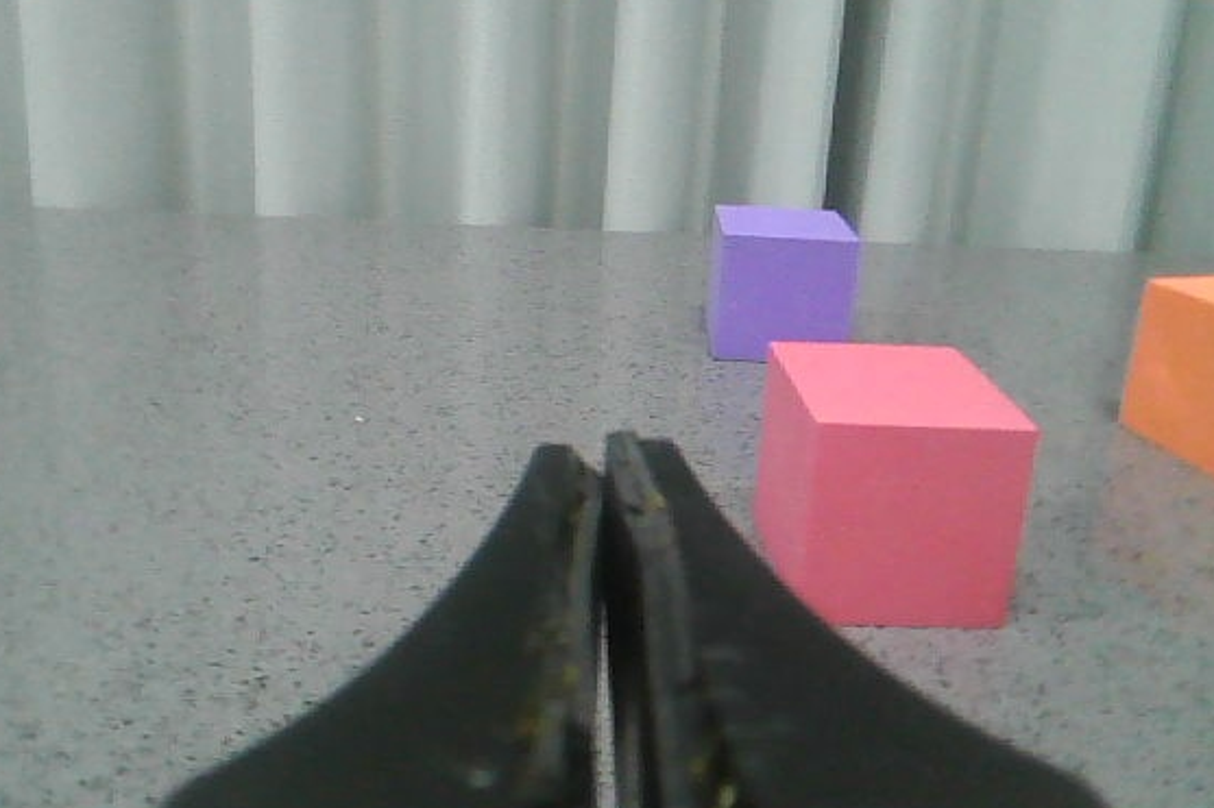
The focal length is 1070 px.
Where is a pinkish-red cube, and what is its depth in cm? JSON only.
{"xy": [894, 471], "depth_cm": 28.5}
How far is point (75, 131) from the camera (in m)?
0.687
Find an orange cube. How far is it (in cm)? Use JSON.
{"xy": [1210, 388], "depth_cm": 40.0}
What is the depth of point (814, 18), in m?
0.681
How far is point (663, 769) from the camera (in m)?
0.077
